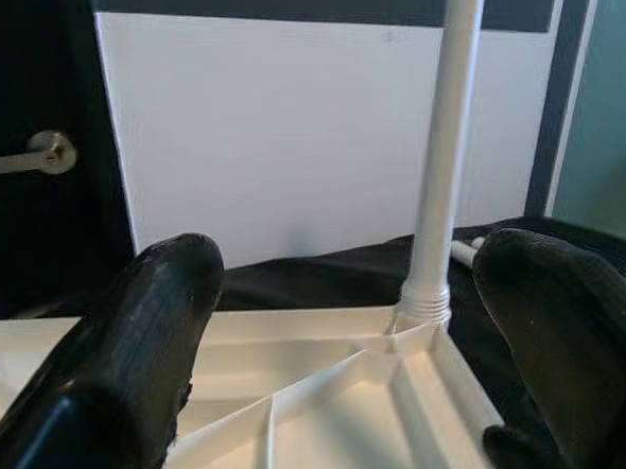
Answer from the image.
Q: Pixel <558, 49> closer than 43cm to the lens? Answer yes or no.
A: No.
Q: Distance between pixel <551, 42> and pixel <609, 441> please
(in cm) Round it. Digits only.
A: 97
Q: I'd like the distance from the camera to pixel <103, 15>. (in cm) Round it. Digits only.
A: 53
